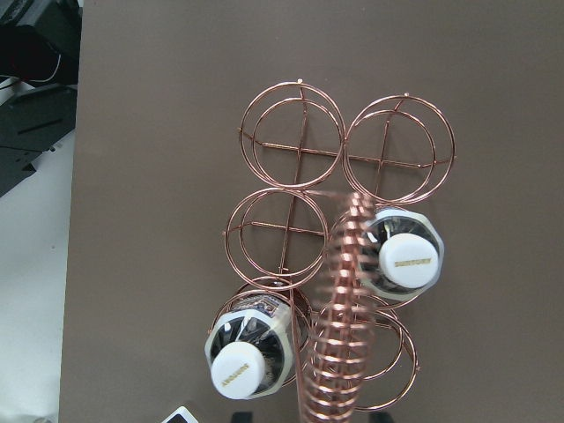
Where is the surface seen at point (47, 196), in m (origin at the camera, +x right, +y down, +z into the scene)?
(-0.336, -0.026, 0.585)

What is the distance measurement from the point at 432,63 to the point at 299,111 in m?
0.15

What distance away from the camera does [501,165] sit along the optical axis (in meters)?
0.43

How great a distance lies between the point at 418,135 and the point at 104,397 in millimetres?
472

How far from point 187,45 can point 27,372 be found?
52.5cm

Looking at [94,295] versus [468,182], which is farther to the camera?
[94,295]

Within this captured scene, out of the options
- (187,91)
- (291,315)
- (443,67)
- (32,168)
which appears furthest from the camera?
(32,168)

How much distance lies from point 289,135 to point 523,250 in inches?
10.96

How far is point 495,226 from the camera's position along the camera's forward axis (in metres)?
0.43

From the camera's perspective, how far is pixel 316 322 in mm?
281

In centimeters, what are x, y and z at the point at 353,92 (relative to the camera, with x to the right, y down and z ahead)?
(7.7, -13.1, 44.2)

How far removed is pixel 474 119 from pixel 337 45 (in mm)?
165

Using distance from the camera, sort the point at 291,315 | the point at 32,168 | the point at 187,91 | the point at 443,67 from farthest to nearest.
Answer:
the point at 32,168, the point at 187,91, the point at 443,67, the point at 291,315

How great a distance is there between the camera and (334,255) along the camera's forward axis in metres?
0.28

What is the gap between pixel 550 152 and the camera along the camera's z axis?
42.5cm

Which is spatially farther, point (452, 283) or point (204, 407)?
point (204, 407)

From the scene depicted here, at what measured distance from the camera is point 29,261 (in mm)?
596

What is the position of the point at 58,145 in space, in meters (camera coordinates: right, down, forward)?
(-0.314, -0.096, 0.574)

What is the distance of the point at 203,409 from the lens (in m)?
0.48

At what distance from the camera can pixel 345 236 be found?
0.28 metres

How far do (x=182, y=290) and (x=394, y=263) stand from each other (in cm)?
28.8

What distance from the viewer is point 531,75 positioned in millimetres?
423

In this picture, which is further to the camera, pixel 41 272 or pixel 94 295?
pixel 41 272
